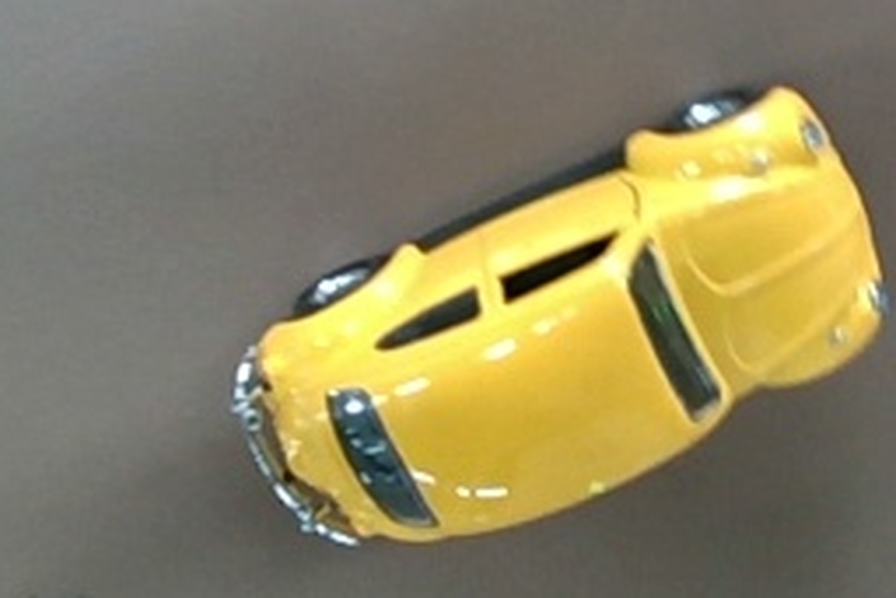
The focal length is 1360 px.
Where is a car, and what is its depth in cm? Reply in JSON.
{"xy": [474, 379], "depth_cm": 20.7}
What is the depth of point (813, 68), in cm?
23.5
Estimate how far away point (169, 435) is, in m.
0.240
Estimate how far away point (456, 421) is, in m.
0.208
